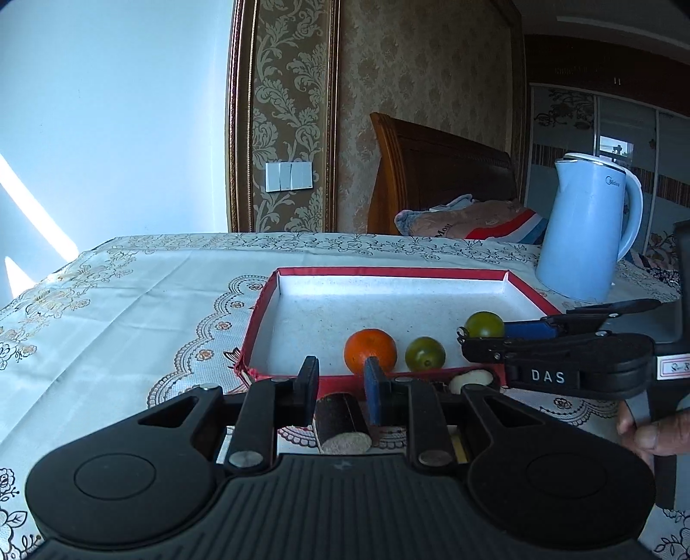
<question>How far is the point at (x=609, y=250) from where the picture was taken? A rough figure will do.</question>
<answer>about 0.39 metres</answer>
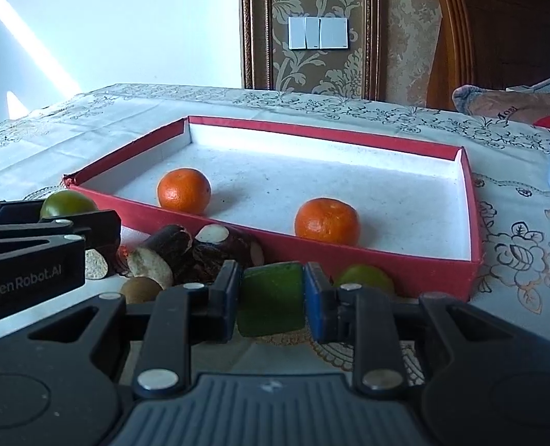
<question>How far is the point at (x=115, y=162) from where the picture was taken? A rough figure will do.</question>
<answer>about 0.35 metres</answer>
